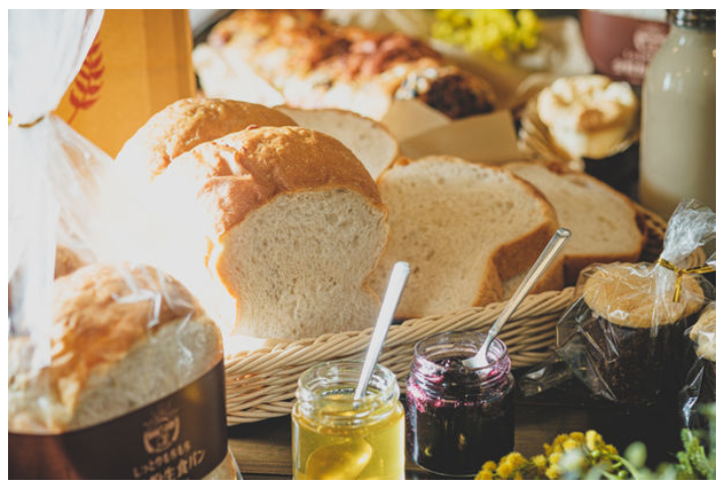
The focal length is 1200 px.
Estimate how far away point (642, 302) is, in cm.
67.2
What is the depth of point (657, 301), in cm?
66.9
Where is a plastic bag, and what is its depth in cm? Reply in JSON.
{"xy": [93, 309], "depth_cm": 54.6}
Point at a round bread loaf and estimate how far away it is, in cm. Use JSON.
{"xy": [274, 230], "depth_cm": 69.8}
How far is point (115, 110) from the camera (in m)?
0.850
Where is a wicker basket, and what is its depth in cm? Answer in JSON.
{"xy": [289, 360], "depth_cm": 67.0}
